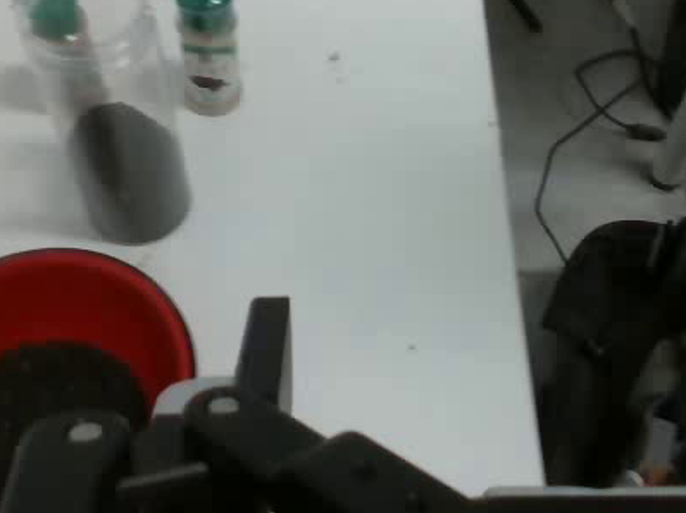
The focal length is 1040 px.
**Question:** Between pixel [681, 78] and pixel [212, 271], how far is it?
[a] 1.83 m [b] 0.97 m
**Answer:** b

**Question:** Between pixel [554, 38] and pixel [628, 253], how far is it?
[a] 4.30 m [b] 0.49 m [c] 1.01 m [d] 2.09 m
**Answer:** b

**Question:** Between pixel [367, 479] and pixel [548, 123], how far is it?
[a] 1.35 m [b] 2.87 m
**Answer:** a

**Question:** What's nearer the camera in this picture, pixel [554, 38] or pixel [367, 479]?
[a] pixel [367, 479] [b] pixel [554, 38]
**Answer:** a

